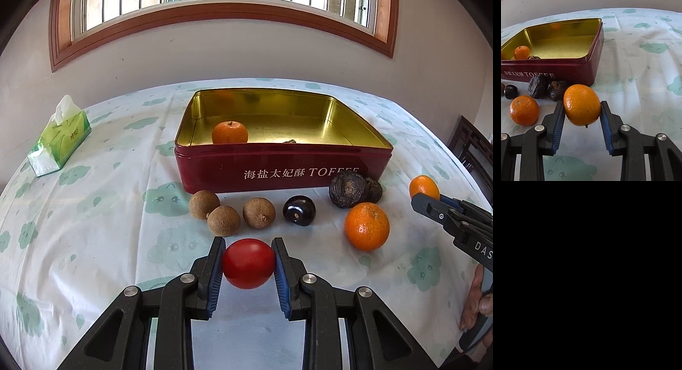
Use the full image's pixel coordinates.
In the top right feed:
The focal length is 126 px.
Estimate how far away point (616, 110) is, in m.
0.148
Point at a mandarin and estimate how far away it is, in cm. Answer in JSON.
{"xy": [582, 104], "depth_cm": 10.3}
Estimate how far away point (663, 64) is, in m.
0.193
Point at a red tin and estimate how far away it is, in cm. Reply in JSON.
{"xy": [546, 75], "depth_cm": 19.1}
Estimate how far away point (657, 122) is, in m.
0.120
